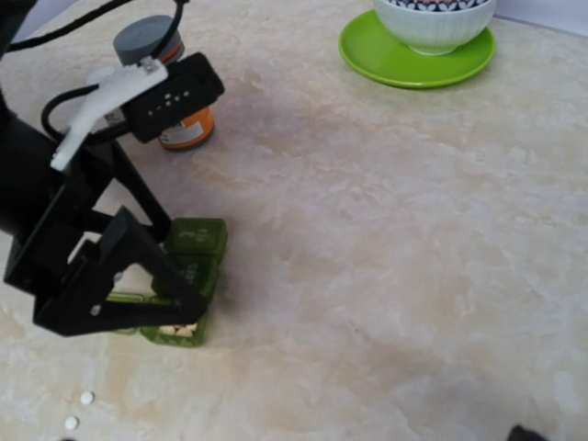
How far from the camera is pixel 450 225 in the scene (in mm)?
314

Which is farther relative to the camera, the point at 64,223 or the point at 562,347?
the point at 562,347

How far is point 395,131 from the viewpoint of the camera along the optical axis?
0.378m

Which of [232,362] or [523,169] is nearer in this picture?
[232,362]

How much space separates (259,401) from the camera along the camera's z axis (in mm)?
262

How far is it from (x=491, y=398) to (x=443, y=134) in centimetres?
21.2

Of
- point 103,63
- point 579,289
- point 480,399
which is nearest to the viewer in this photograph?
point 480,399

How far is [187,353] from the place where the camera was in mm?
288

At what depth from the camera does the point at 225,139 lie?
1.338 feet

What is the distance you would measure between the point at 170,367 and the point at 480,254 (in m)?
0.213

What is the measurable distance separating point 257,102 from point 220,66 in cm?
8.6

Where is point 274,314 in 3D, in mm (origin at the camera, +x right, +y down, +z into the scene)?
(-10, 60, 296)

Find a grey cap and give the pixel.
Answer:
(144, 39)

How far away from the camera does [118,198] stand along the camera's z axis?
38.5 centimetres

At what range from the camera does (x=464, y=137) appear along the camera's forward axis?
14.25 inches

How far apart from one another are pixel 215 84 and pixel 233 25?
1.145 ft

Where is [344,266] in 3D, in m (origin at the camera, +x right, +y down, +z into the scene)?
(0.037, 0.030, 0.309)

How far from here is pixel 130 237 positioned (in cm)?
19.9
